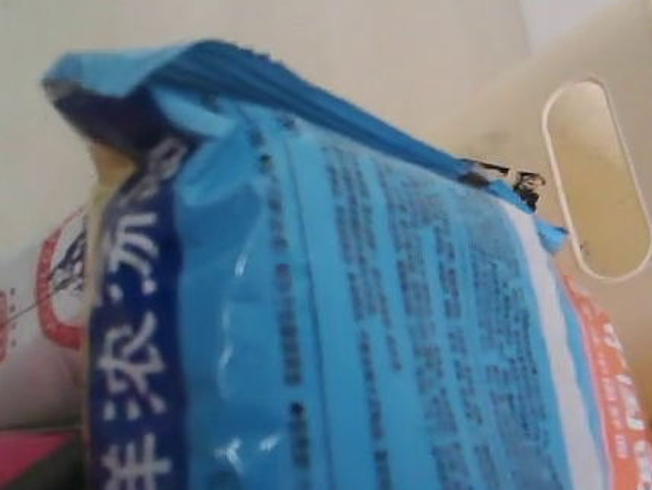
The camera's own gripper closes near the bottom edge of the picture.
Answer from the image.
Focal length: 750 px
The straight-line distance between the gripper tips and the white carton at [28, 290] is 10.9 cm.
